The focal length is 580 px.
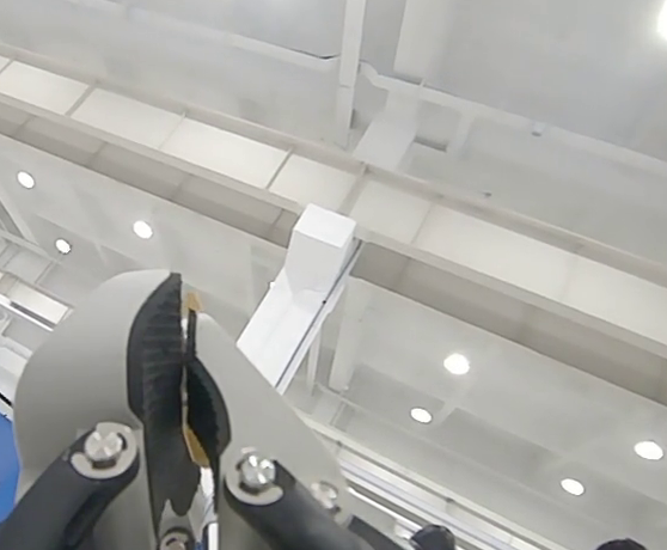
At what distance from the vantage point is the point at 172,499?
0.125 meters

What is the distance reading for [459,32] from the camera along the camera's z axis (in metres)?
4.104

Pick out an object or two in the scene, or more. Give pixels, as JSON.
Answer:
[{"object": "key", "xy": [197, 445]}]

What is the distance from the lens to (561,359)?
5132 mm

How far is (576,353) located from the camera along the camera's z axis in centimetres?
511.5

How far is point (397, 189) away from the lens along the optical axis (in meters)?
4.971

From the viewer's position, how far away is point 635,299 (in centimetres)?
460.2

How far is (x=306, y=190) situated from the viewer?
5000mm
